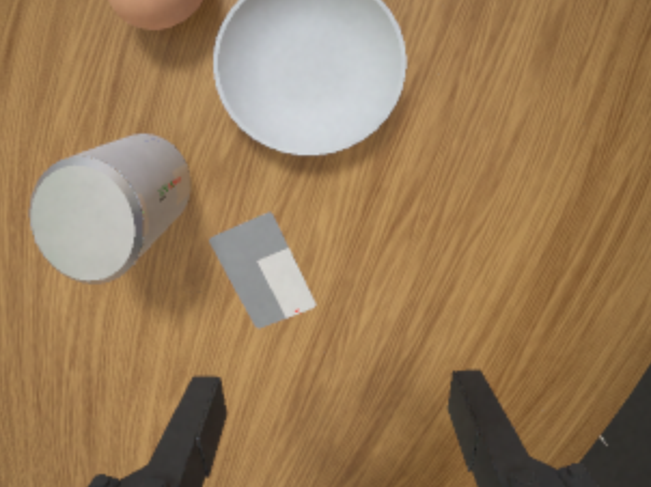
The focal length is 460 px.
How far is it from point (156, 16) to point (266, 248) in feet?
0.612

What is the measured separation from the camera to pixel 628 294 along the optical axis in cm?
37.3

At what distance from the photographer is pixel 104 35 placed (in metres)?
0.292

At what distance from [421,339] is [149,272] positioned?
0.233 m

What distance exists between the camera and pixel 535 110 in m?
0.319

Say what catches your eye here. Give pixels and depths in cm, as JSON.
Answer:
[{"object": "card", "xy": [264, 270], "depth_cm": 35.6}, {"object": "bowl", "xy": [309, 63], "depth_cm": 30.3}, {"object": "can", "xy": [108, 205], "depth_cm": 22.4}]

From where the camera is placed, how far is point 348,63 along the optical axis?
0.303 m

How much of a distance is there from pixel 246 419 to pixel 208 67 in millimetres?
306

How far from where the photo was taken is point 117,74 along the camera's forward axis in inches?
11.93

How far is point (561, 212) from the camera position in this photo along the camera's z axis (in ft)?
1.134

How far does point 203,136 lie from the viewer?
0.322m

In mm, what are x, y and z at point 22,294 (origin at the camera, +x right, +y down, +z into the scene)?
(-277, 41, 359)

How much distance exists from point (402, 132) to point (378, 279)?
0.115 m

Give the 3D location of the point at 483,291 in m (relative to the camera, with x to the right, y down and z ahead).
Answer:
(0.132, 0.039, 0.368)

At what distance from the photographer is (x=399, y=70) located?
0.284 meters
